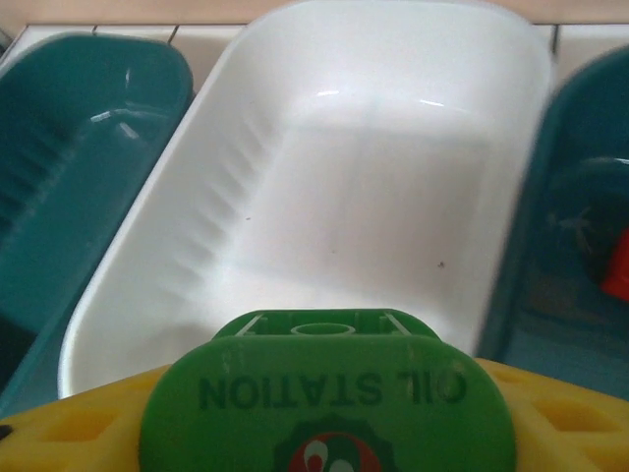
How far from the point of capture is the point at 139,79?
0.877 ft

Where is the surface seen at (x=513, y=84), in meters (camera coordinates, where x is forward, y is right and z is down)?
(0.181, 0.094, -0.073)

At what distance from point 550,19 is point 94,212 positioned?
1.082ft

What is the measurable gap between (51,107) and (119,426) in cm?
30.8

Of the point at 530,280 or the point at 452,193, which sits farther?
the point at 452,193

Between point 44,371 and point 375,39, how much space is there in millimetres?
233

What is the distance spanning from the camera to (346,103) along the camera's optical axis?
256mm

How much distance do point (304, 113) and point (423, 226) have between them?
0.116m

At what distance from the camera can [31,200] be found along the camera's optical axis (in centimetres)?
29.2

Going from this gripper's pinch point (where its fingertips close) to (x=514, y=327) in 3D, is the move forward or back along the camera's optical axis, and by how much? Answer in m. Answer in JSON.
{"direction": "forward", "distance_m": 0.083}

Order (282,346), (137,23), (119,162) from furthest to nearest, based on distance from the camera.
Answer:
1. (137,23)
2. (119,162)
3. (282,346)

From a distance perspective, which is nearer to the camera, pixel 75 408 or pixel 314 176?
pixel 75 408

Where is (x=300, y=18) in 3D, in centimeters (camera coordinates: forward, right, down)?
(21.6, -0.8, -12.4)

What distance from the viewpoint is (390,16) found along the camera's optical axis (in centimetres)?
20.0

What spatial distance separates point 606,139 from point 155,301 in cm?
23.6

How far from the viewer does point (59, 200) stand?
0.960 ft

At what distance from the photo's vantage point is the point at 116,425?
63 millimetres

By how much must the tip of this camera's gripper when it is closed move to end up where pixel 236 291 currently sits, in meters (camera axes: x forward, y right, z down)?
(0.133, -0.047, -0.005)

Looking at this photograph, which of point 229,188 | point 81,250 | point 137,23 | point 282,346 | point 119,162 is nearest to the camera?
point 282,346

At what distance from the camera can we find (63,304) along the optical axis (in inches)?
6.85

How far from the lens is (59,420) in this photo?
6.8 cm

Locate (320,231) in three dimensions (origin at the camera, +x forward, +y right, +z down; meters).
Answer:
(0.227, 0.004, -0.005)

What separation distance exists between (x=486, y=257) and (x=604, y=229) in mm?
54

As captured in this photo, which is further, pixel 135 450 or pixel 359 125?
pixel 359 125

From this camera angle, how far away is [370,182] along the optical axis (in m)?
0.231

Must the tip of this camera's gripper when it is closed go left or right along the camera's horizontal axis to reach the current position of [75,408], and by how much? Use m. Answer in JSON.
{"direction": "left", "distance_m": 0.046}

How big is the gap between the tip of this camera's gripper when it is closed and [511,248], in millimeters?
82
